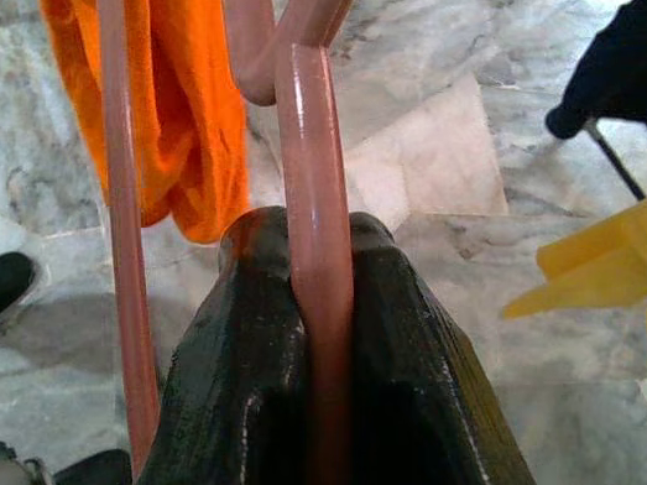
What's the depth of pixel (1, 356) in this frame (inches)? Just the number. 26.7
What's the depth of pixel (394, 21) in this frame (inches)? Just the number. 42.4
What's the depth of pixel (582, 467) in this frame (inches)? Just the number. 33.0
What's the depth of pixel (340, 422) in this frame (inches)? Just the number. 2.5
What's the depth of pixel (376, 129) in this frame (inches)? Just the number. 38.0
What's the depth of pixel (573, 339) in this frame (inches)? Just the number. 35.8
